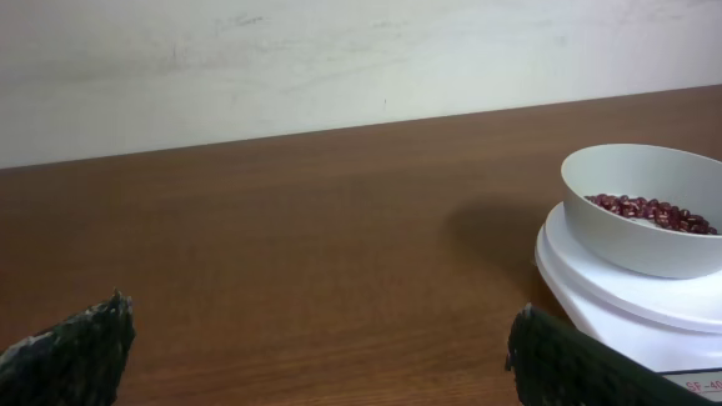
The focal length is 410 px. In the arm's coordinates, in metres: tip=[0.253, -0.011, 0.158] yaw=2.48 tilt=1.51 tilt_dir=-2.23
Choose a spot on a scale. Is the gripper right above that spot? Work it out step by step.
Scale: pixel (653, 316)
Going straight down, the gripper lands: below the picture
Offset right in the picture ≈ 0.190 m
Offset up in the picture ≈ 0.111 m
Picture right, in the arm's axes = (cos(yaw), sin(yaw)) = (cos(2.48), sin(2.48)) = (-0.789, 0.614)
Picture up, in the arm's axes = (-sin(yaw), cos(yaw)) = (-0.614, -0.789)
Move = offset right × picture right + offset up × picture up = 0.190 × (-0.789, 0.614) + 0.111 × (-0.614, -0.789) = (-0.218, 0.029) m
Goal = tip + move = (0.253, -0.011) + (-0.218, 0.029) = (0.035, 0.018) m
Length of the move = √((-0.218)² + 0.029²) = 0.220 m
Lined up (within 0.02 m)? 0.220 ≥ 0.02, so no
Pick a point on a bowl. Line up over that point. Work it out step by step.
Bowl: pixel (672, 175)
Going straight down, the gripper lands: below the picture
Offset right in the picture ≈ 0.261 m
Offset up in the picture ≈ 0.211 m
Picture right, in the arm's axes = (cos(yaw), sin(yaw)) = (cos(2.48), sin(2.48)) = (-0.789, 0.614)
Picture up, in the arm's axes = (-sin(yaw), cos(yaw)) = (-0.614, -0.789)
Move = offset right × picture right + offset up × picture up = 0.261 × (-0.789, 0.614) + 0.211 × (-0.614, -0.789) = (-0.335, -0.006) m
Goal = tip + move = (0.253, -0.011) + (-0.335, -0.006) = (-0.082, -0.017) m
Length of the move = √((-0.335)² + (-0.006)²) = 0.335 m
Already lined up (within 0.02 m)? 0.335 ≥ 0.02, so no
